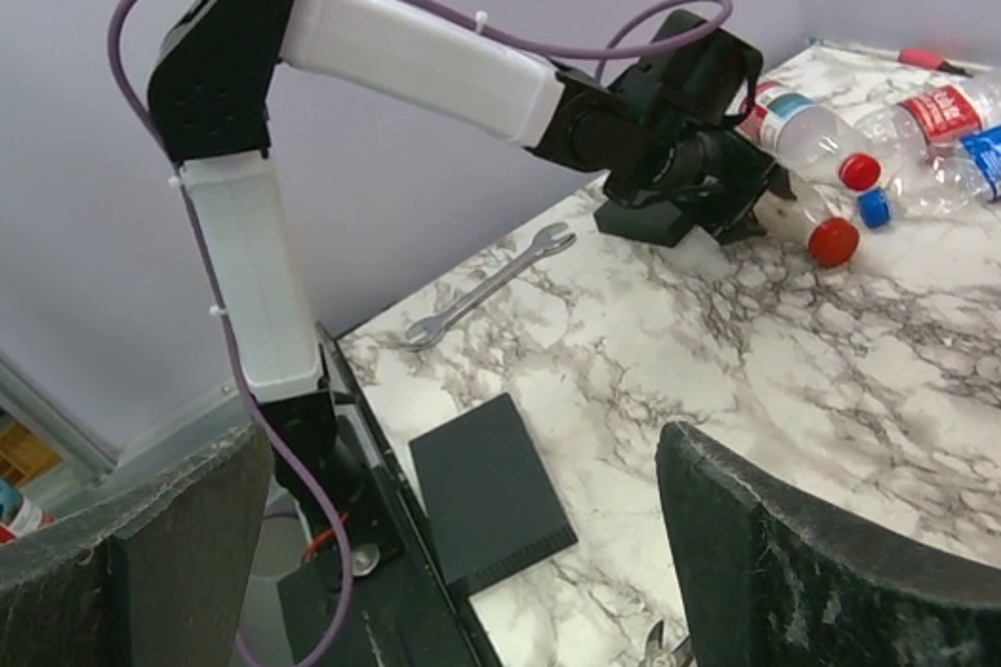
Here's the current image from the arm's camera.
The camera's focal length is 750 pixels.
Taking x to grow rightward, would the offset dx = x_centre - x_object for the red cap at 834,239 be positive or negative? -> negative
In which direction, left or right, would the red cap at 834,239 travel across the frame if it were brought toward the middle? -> left
